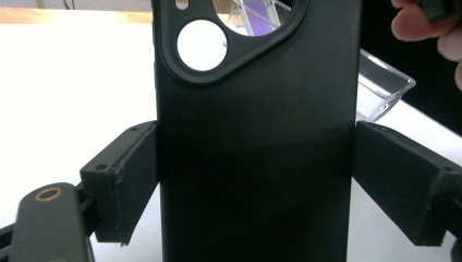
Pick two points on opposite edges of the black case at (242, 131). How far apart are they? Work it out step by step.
Physical size ≈ 7.3 cm
Opposite edges: (157, 131), (353, 131)
Size in the image = 353 − 157 = 196 px
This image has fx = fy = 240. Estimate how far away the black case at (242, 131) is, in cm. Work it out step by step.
Depth = focal length × physical size ÷ size in the image = 240 × 7.3 ÷ 196 = 8.9 cm
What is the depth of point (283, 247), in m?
0.084
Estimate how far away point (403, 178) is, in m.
0.067
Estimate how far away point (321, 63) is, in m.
0.087
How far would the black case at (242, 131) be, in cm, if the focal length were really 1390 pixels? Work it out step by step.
Depth = focal length × physical size ÷ size in the image = 1390 × 7.3 ÷ 196 = 51.8 cm
